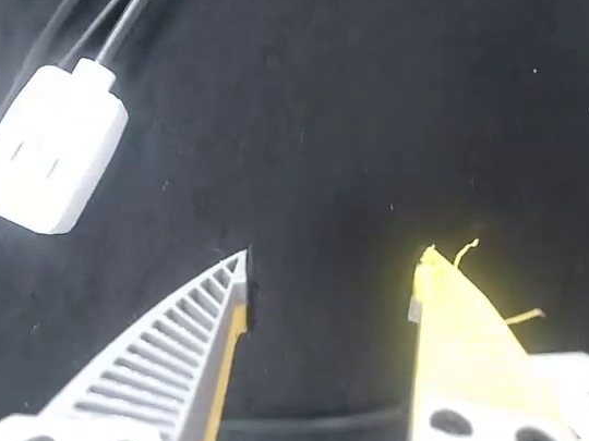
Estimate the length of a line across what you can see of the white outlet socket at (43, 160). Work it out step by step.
Actual span ≈ 6.0 cm
Opposite edges: (10, 220), (97, 64)
Apparent span = √((97 − 10)² + (220 − 64)²) = 179 px
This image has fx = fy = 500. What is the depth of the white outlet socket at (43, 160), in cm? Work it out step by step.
Depth = focal length × actual span ÷ apparent span = 500 × 6.0 ÷ 179 = 16.8 cm
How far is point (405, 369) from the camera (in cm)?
18.1
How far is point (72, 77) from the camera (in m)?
0.17
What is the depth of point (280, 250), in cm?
18.1
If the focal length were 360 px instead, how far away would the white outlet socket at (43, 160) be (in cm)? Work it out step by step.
Depth = focal length × actual span ÷ apparent span = 360 × 6.0 ÷ 179 = 12.1 cm
